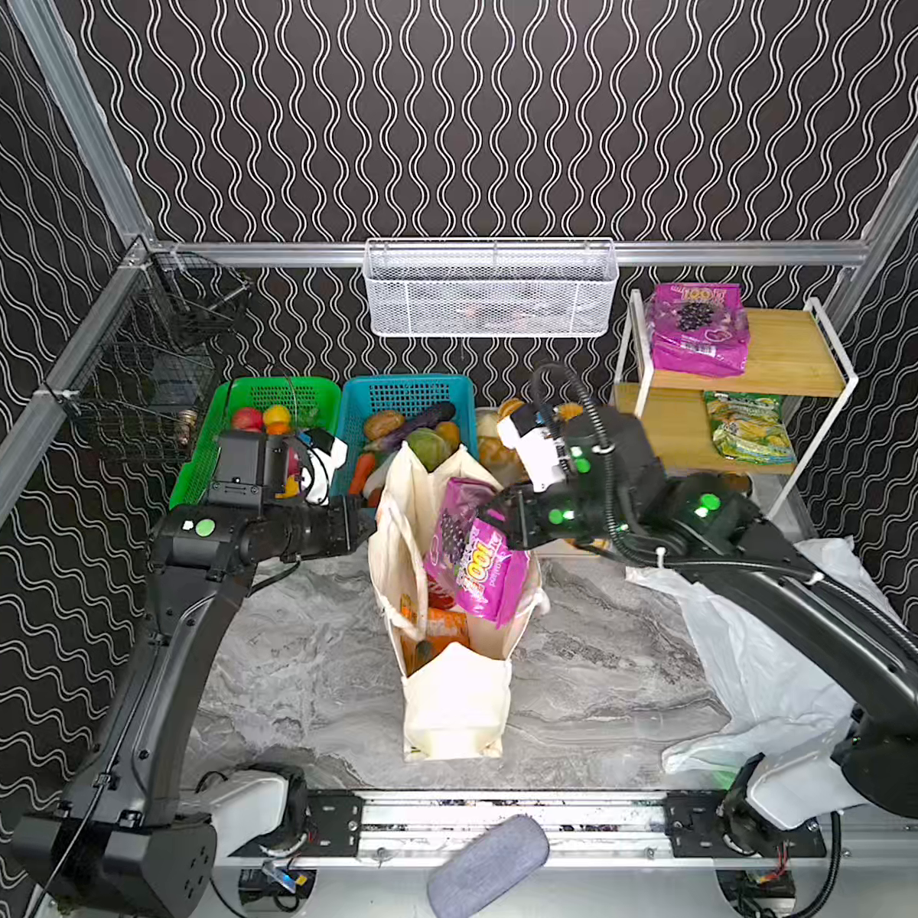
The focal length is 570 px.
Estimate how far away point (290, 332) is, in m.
1.106
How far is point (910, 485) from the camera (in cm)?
86.1
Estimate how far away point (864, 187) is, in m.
0.887
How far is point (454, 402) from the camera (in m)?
1.188
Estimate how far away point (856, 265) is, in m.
0.959
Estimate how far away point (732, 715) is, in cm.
84.4
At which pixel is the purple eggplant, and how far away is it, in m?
(443, 411), 1.160 m
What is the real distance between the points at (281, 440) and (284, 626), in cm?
48.8
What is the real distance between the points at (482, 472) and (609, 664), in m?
0.380
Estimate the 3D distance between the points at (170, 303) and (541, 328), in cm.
63.6
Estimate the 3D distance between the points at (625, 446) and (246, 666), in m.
0.718
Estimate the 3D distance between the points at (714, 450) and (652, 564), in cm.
57.8
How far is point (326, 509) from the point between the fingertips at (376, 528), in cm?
10.2
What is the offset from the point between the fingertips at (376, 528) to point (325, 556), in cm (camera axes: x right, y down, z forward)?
-4.1, 2.4, -9.1
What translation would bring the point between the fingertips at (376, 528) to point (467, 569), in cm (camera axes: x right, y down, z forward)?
11.5, 4.4, -5.2
